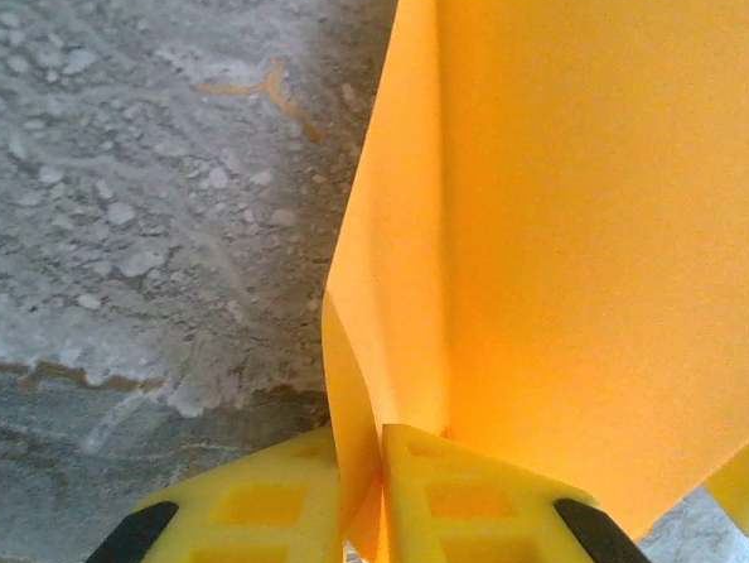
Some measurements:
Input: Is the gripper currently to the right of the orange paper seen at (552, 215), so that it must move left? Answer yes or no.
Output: no
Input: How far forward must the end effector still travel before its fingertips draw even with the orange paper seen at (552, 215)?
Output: approximately 15 millimetres
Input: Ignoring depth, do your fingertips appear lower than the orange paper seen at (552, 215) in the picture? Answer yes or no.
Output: yes
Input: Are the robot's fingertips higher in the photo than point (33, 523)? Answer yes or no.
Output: yes
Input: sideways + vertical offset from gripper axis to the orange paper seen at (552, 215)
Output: right: 33 millimetres, up: 42 millimetres
